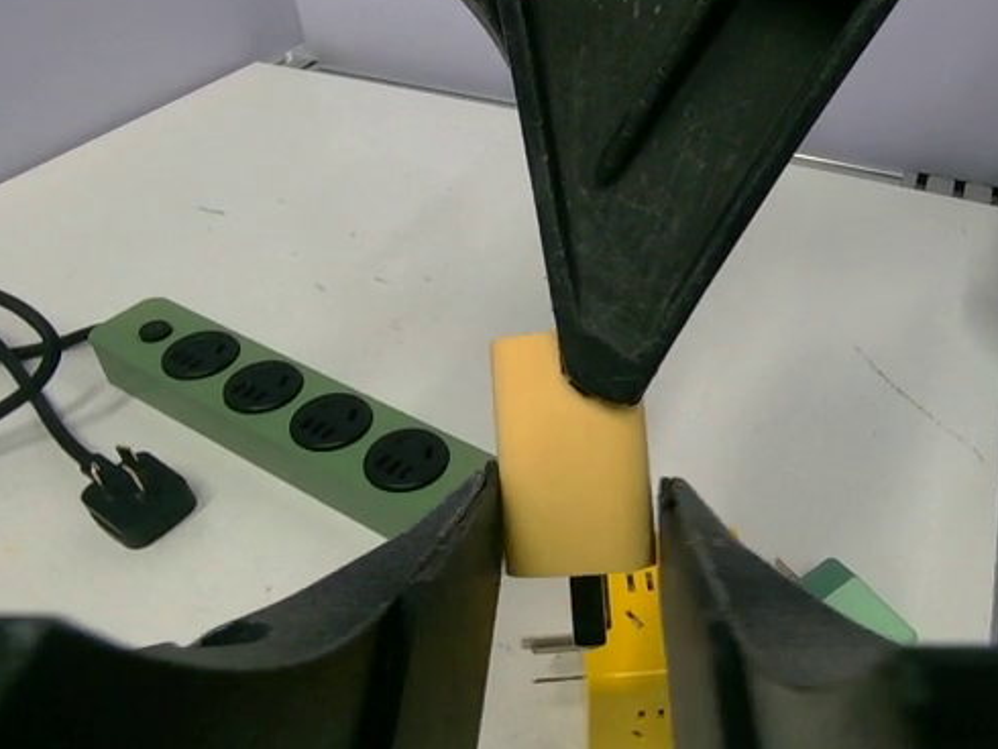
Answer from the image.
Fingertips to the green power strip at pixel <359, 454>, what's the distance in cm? Around 22.6 centimeters to the green power strip.
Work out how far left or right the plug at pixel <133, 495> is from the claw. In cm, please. Approximately 20.3 centimeters left.
